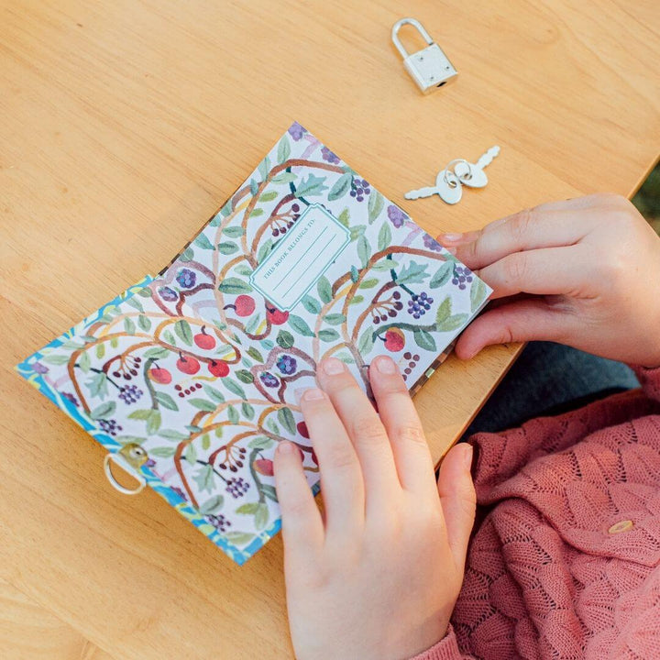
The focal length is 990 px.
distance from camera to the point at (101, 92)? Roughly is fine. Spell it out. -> Fifty-two centimetres.
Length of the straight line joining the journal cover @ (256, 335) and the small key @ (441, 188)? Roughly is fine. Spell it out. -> Thirteen centimetres.
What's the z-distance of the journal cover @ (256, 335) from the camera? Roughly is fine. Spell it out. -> Forty-nine centimetres.
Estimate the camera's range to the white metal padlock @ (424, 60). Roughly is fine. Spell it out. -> Fifty-two centimetres.
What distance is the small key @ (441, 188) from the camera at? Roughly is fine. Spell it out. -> Fifty-two centimetres.
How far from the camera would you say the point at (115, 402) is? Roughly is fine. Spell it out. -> Forty-six centimetres.
